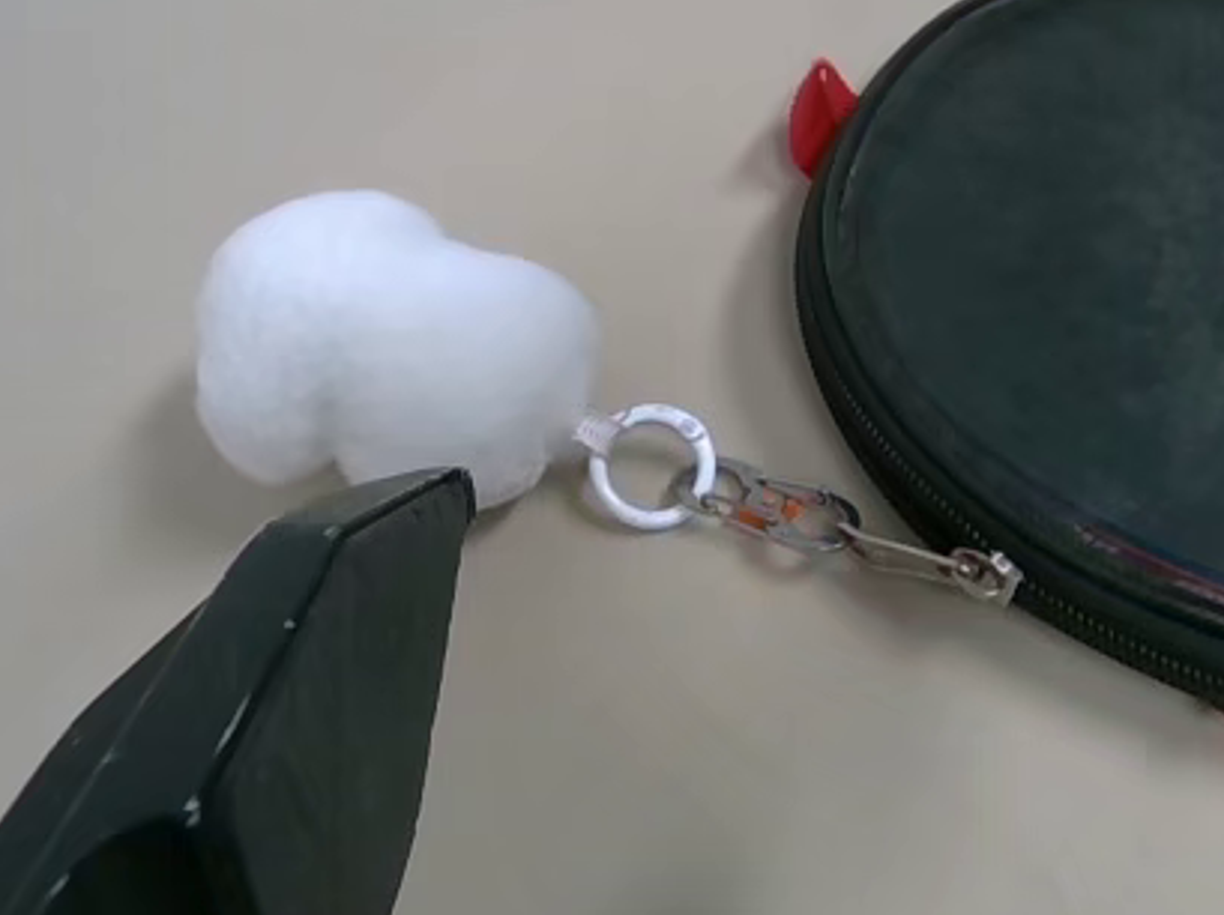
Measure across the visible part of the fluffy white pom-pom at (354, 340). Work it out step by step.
Physical size ≈ 6.1 cm
Edges: (199, 325), (592, 364)
Apparent size = √((592 - 199)² + (364 - 325)²) = 395 px
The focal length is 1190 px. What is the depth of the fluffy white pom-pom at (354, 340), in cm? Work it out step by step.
Distance from the camera = focal length · physical size / apparent size = 1190 · 6.1 / 395 = 18.4 cm
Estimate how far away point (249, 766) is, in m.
0.062
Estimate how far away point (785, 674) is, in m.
0.181
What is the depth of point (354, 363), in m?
0.178
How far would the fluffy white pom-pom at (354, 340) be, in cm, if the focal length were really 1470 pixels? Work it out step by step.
Distance from the camera = focal length · physical size / apparent size = 1470 · 6.1 / 395 = 22.7 cm
